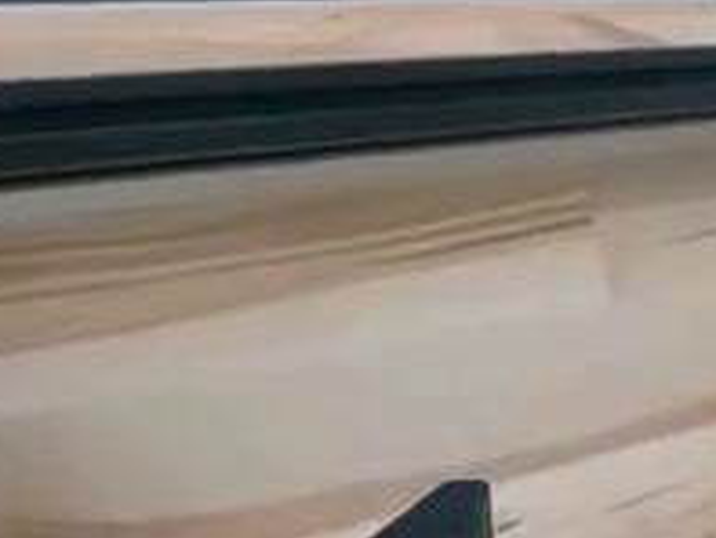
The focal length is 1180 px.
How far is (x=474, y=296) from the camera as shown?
330mm

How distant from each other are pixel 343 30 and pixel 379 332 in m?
0.080

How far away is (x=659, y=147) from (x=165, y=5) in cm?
16.0

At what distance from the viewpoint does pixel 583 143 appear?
1.174ft

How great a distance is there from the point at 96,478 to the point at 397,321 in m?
0.087

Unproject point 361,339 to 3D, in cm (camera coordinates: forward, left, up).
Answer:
(31.4, -0.2, -1.9)

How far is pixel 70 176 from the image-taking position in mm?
293

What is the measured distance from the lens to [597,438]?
33.5cm

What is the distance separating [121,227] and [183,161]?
23 mm

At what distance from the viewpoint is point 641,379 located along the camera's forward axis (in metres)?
0.346

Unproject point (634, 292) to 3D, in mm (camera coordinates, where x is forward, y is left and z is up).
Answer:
(352, -85, -7)

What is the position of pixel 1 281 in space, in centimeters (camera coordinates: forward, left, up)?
(28.3, 7.8, -0.3)

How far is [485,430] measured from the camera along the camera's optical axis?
321 millimetres

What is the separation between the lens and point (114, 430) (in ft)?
0.930

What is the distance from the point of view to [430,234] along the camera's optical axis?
1.080 ft

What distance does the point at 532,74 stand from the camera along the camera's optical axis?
34.1 cm

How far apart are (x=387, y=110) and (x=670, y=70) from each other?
0.342ft

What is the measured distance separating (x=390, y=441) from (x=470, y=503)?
215 millimetres
